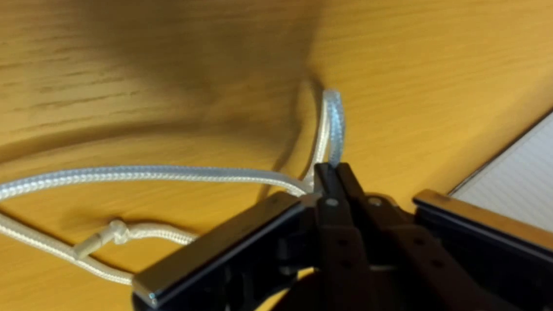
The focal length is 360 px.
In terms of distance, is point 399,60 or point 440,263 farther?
point 399,60

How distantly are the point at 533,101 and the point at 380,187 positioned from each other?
131mm

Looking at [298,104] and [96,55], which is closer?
[96,55]

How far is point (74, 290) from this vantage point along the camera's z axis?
193 mm

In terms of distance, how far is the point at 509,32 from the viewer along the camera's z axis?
19.9cm

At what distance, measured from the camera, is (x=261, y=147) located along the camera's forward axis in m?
0.178

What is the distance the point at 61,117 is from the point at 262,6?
0.268 ft

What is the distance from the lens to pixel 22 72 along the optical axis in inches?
4.34

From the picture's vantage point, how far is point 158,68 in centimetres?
12.8

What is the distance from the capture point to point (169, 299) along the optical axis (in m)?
0.083

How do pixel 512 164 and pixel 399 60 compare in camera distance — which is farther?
pixel 512 164

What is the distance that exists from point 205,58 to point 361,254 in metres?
0.088

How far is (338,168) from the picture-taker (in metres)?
0.160

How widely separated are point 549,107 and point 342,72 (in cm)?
21.8

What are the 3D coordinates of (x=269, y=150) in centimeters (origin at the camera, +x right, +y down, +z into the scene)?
(-0.4, -0.3, 18.1)

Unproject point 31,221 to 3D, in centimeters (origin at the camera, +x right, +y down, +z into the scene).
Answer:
(-10.3, 2.8, 15.0)

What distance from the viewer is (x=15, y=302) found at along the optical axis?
0.181 m

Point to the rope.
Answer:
[155,173]
